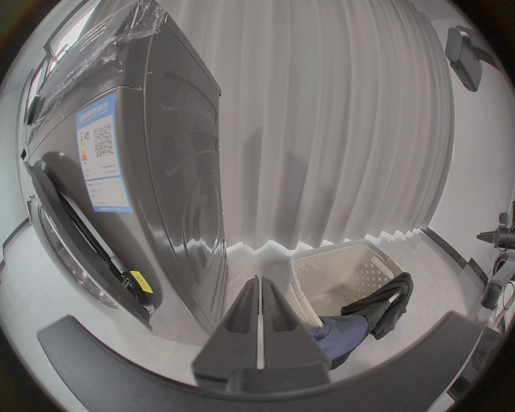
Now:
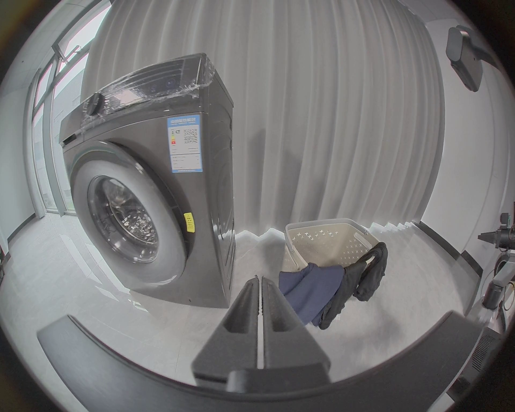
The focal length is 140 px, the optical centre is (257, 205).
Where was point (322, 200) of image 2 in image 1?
[331, 211]
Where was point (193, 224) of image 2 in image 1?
[147, 284]
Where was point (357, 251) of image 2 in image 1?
[374, 278]
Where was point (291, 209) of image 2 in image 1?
[294, 221]
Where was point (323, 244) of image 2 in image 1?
[334, 270]
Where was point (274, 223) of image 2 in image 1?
[273, 235]
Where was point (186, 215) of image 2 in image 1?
[133, 273]
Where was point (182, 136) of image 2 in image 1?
[93, 144]
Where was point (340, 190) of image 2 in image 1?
[350, 199]
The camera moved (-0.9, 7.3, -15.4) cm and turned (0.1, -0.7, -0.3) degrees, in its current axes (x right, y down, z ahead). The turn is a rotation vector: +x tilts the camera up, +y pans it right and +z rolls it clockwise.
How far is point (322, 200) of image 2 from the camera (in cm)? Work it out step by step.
Same point in image 1: (331, 211)
Lens distortion: too large to triangulate
Depth ≈ 89.2 cm
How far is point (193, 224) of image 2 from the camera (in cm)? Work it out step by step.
Same point in image 1: (147, 284)
Lens distortion: too large to triangulate
Depth ≈ 31.6 cm
